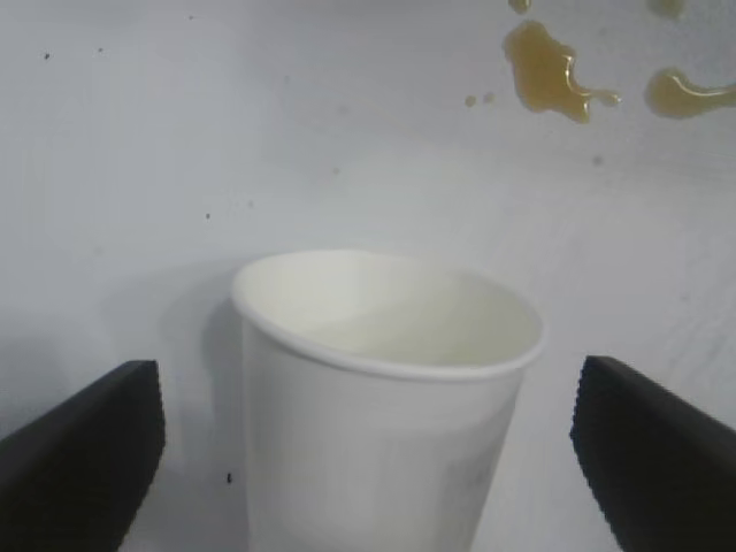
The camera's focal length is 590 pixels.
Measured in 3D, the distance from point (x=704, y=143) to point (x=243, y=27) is 4.9 in.
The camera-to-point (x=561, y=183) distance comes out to 6.2 in.
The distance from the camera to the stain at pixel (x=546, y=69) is 6.1 in.
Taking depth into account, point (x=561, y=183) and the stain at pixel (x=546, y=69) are 1.2 in apart.
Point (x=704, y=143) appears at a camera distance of 6.1 in.
